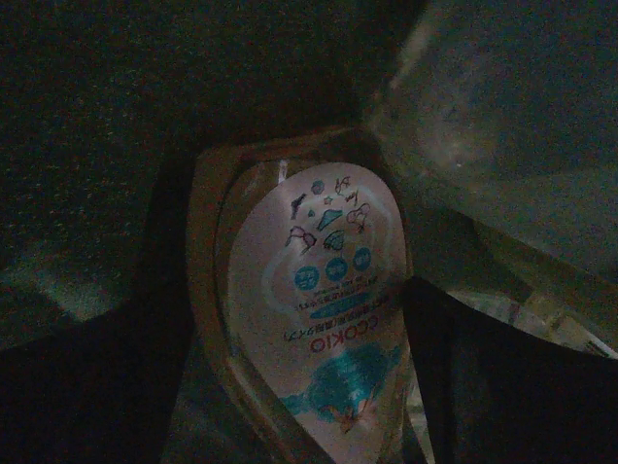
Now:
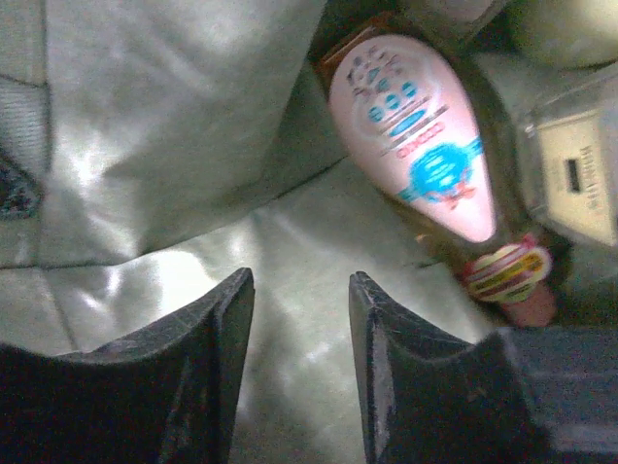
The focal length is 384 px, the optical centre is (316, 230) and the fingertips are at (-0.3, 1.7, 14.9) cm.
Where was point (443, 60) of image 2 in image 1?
[402, 231]
